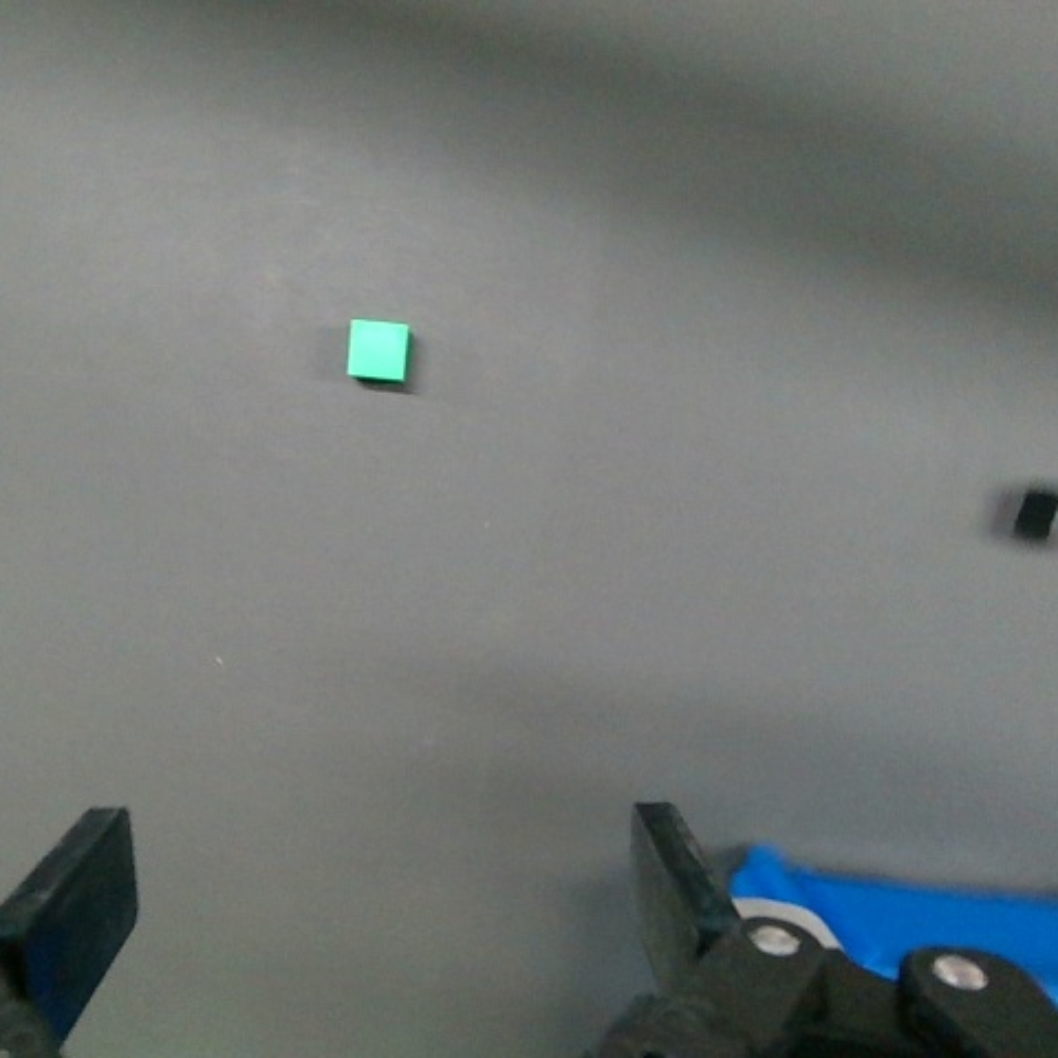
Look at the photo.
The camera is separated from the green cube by 54.2 centimeters.
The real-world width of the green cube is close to 3.8 centimeters.
